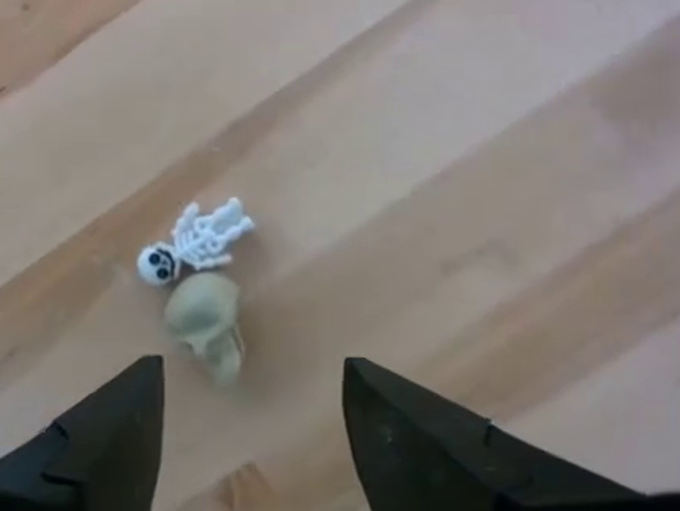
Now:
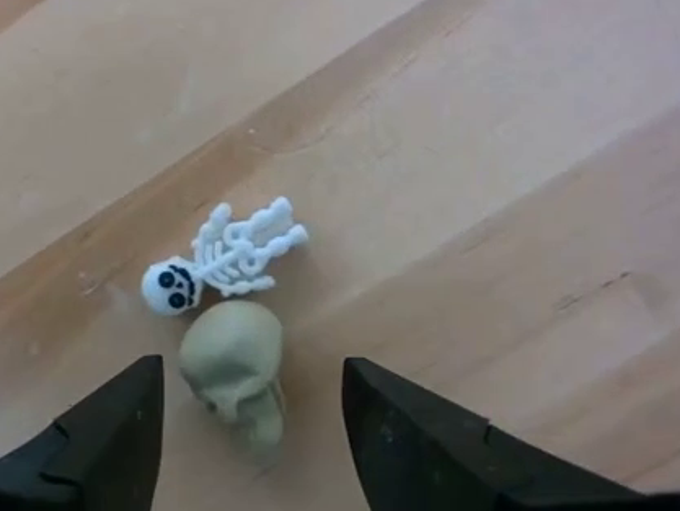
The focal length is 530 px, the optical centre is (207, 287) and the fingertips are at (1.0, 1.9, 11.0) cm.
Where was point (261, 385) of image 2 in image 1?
[223, 330]
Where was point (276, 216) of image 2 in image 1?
[230, 211]
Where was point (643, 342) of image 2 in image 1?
[506, 292]
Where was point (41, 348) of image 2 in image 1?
[66, 313]
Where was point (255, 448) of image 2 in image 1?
[221, 375]
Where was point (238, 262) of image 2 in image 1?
[205, 245]
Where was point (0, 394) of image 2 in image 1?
[37, 348]
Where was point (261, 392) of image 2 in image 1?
[224, 335]
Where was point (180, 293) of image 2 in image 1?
[164, 268]
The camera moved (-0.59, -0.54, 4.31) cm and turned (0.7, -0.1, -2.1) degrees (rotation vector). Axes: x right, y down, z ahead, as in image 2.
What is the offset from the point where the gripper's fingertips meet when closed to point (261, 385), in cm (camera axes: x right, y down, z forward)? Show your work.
In image 1: (223, 330)
Lens distortion: small
With the camera's turn undone = (223, 330) rotated by (-0.7, 0.1, 2.1) degrees = (222, 337)
Parallax in y = 337 - 385 = -48 px
Pixels from centre = 337 - 287 = 50 px
Depth = (focal length * move down - pixels from centre * move ahead) / parallax = (530 * (-0.54) - 50 * 4.31) / (-48) = (-286.2 - 215.5) / (-48) = -501.7 / (-48) = 10.5 cm
Right of the camera = (x - centre x) * depth / focal length = (261 - 207) * 10.5 / 530 = 1.1 cm
Down from the camera = (y - centre y) * depth / focal length = (385 - 287) * 10.5 / 530 = 1.9 cm
Offset = (right, down, depth) - fingertips = (1.1, 1.9, 10.5) - (1.0, 1.9, 11.0) = (0.1, 0.0, -0.5) cm
Would closing now pinch that exact spot? yes
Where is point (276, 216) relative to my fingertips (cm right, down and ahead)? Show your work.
In image 1: (230, 211)
Lens distortion: small
With the camera's turn undone = (230, 211) rotated by (-0.7, 0.1, 2.1) degrees = (234, 218)
Parallax in x = 234 - 276 = -42 px
Pixels from centre = 234 - 207 = 27 px
Depth = (focal length * move right - pixels from centre * move ahead) / parallax = (530 * (-0.59) - 27 * 4.31) / (-42) = (-312.7 - 116.37) / (-42) = -429.07 / (-42) = 10.2 cm
Right of the camera = (x - centre x) * depth / focal length = (276 - 207) * 10.2 / 530 = 1.3 cm
Down from the camera = (y - centre y) * depth / focal length = (216 - 287) * 10.2 / 530 = -1.4 cm
Offset = (right, down, depth) - fingertips = (1.3, -1.4, 10.2) - (1.0, 1.9, 11.0) = (0.3, -3.3, -0.8) cm
Would closing now pinch that exact spot? no
